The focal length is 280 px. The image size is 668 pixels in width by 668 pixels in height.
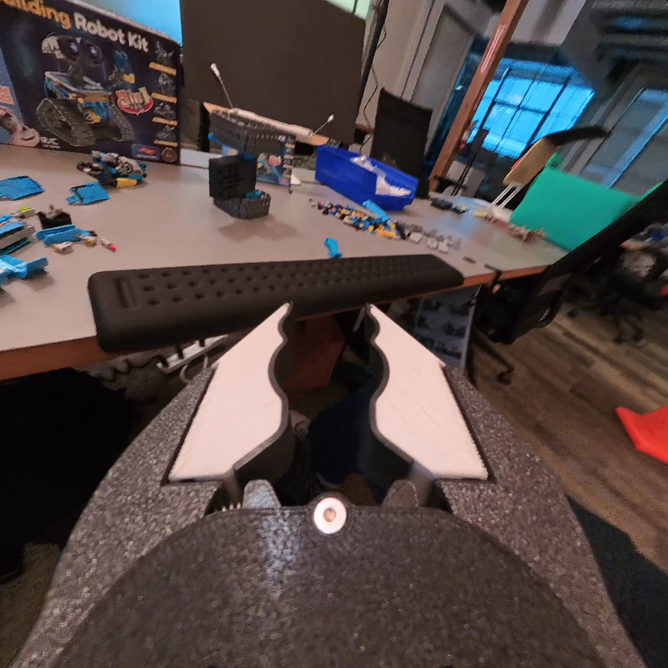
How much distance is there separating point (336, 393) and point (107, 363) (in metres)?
0.803

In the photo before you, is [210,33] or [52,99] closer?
[52,99]

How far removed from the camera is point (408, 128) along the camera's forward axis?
1705 millimetres

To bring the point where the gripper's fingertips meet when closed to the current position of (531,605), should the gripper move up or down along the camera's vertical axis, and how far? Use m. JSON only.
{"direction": "down", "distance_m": 0.055}

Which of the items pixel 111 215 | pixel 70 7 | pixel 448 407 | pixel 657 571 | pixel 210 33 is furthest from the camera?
pixel 210 33

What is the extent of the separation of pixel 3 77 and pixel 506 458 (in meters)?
0.816

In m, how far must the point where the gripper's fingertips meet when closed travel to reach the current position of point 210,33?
0.817

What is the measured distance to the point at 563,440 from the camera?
1316mm

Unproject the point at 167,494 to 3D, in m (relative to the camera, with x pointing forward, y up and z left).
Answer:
(0.058, -0.033, 0.035)

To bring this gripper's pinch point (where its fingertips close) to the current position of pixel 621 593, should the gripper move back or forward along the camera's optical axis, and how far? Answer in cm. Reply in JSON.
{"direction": "forward", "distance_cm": 9.5}

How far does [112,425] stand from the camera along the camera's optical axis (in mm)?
714

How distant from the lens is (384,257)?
0.528 metres

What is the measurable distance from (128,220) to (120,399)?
585 mm

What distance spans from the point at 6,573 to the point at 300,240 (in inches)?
34.61

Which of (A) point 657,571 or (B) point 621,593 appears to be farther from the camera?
(A) point 657,571

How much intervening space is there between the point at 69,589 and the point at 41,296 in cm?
33.1

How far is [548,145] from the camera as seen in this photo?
4.788ft

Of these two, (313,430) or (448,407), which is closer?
(448,407)

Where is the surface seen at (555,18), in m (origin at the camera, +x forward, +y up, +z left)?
(4.016, 4.520, -3.169)

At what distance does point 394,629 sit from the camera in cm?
3.9

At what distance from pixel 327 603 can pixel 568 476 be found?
5.189 ft

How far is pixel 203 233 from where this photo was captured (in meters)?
0.449

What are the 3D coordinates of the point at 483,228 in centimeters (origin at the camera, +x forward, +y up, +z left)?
(113.1, 42.6, -60.3)

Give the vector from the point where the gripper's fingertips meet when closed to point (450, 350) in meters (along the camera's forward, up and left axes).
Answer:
(0.827, -0.071, -0.406)

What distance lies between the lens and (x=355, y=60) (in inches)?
29.67

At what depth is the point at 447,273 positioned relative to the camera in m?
0.559

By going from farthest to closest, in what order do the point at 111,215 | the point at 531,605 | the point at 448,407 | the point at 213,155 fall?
the point at 213,155 > the point at 111,215 > the point at 448,407 > the point at 531,605
